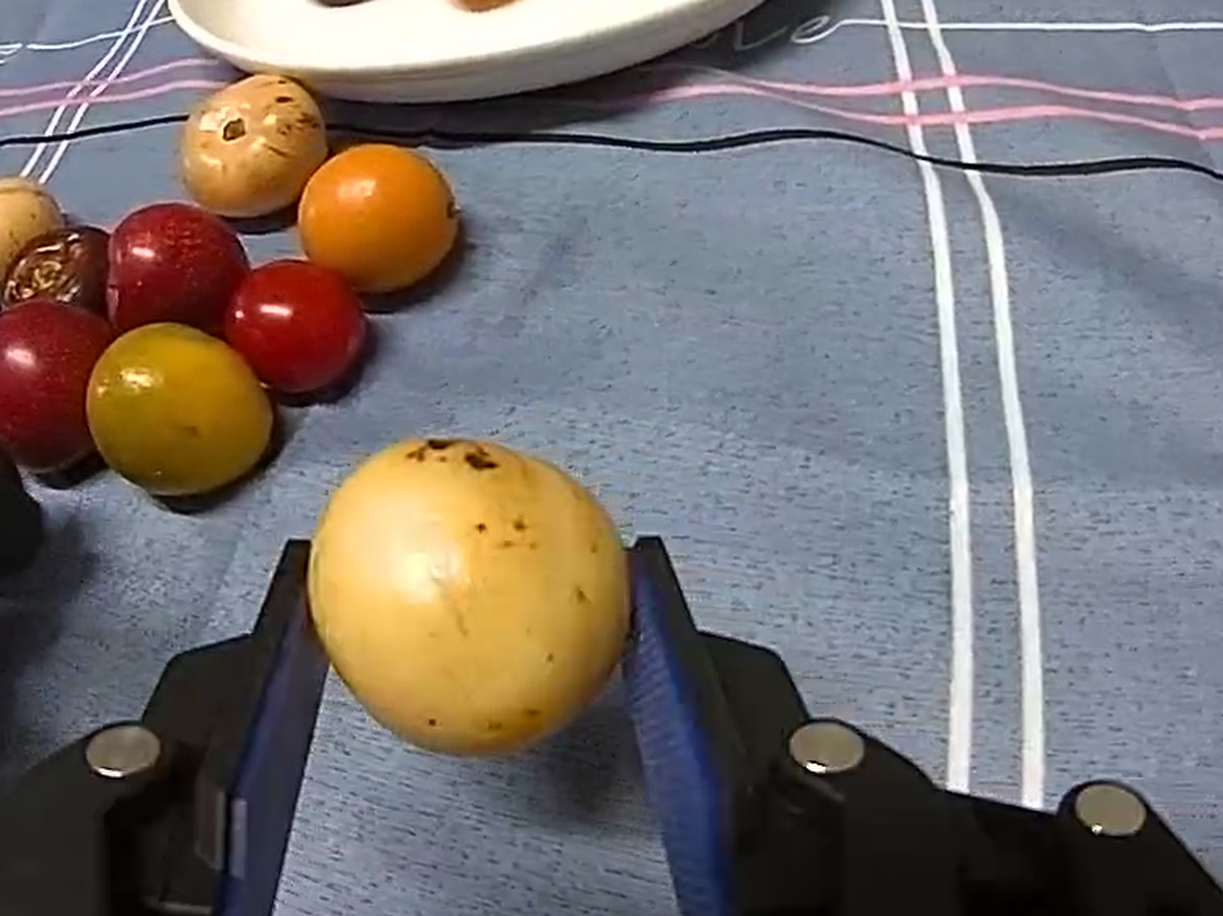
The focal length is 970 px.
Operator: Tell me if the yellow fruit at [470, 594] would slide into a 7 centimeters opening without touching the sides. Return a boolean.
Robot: true
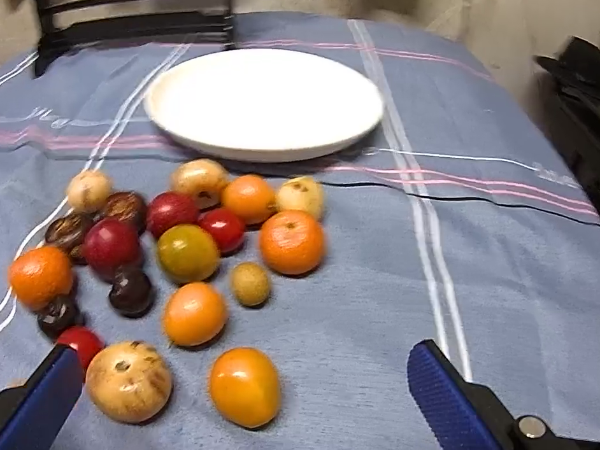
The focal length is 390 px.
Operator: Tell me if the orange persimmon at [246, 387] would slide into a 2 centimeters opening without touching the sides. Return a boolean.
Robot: false
